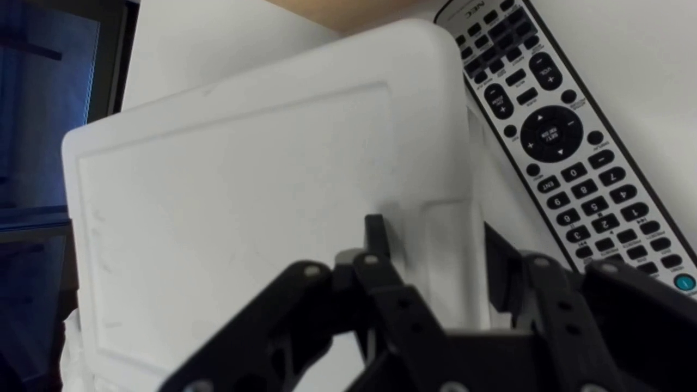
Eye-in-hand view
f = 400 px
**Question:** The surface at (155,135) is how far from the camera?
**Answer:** Roughly 0.238 m.

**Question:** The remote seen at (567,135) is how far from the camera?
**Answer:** Roughly 0.213 m.

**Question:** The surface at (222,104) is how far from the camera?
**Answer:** Roughly 0.204 m.

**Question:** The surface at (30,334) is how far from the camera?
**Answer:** Roughly 2.436 m.

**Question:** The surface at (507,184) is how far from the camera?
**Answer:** Roughly 0.243 m.

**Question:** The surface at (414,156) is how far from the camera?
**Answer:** Roughly 0.153 m.

